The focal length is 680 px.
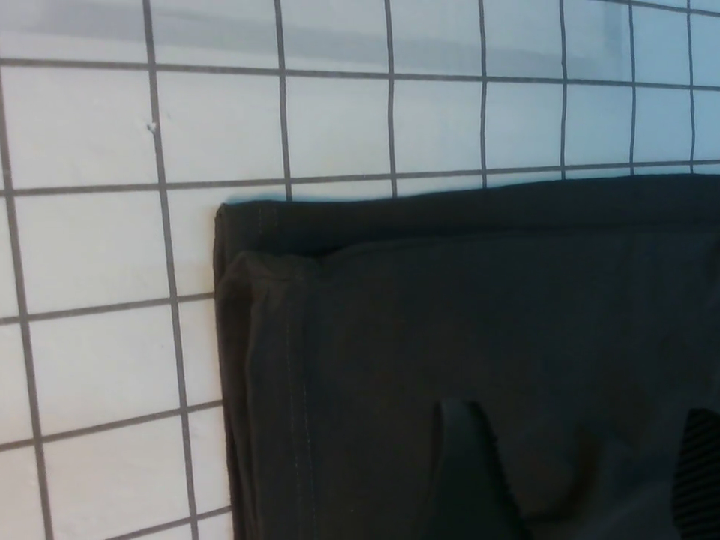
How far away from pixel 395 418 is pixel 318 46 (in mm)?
153

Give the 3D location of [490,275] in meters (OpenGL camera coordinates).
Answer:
(0.059, -0.003, -0.309)

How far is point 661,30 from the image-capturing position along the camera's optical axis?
13.82 inches

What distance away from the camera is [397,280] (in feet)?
0.928

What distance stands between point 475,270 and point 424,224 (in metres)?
0.037

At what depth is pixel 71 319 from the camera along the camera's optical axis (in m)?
0.214

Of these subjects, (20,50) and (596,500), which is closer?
(20,50)

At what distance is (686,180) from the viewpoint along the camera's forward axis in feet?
1.195

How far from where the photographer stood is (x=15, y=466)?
207mm

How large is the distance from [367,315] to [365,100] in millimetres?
86

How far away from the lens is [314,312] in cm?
26.5

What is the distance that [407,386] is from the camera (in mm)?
291

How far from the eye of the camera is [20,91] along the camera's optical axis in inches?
8.06

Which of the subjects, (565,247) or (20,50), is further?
(565,247)

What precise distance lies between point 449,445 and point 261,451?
163mm

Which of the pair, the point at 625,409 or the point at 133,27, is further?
the point at 625,409

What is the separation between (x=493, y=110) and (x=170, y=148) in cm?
14.4

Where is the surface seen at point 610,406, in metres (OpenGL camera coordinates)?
(0.130, -0.071, -0.356)

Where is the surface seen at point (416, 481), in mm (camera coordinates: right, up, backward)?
(24, -92, -293)

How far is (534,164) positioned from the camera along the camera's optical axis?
1.023 ft

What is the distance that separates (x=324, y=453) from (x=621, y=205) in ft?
0.627
